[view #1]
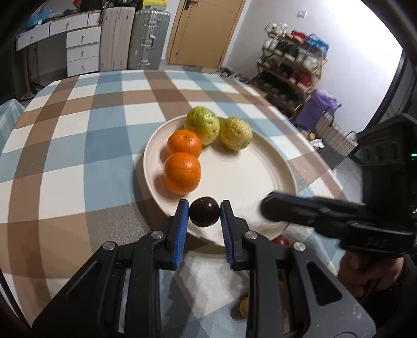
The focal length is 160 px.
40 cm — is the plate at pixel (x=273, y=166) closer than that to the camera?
yes

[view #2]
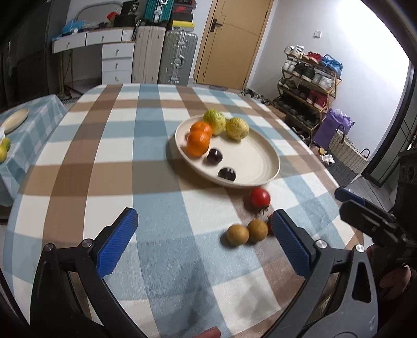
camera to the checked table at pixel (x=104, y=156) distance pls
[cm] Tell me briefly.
25.8 cm or so.

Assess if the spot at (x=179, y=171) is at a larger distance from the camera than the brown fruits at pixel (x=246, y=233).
yes

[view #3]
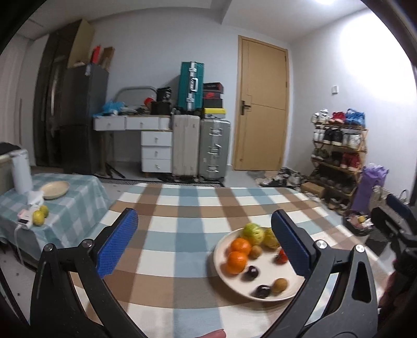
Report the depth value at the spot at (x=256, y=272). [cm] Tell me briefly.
Somewhere near 24.4 cm.

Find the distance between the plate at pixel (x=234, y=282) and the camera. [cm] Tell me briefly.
Maybe 24.1 cm.

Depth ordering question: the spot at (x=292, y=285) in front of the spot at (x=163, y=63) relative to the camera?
yes

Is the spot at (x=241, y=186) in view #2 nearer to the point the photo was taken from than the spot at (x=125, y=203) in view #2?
no

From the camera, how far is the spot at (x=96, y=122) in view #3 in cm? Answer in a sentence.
I'd say 176.1 cm.

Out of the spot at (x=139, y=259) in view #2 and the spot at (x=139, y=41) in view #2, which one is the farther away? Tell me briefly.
The spot at (x=139, y=41) in view #2, I'd say.

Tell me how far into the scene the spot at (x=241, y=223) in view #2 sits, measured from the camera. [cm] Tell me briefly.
Roughly 22.7 cm from the viewpoint.

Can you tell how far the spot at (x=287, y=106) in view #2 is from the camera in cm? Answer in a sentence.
It's 179.0 cm away.

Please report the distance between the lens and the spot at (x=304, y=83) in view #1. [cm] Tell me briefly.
Somewhere near 131.5 cm.

